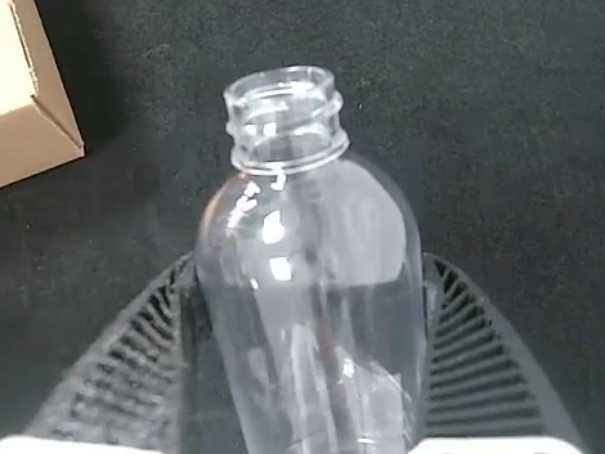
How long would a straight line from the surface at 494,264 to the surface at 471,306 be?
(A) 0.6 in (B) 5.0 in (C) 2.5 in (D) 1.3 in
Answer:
B
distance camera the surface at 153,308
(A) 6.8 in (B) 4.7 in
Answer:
B
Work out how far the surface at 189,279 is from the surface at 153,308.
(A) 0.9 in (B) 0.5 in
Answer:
B
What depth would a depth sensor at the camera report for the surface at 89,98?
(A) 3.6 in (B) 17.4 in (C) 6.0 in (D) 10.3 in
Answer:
D
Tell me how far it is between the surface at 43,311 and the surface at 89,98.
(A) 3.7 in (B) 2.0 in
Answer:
A
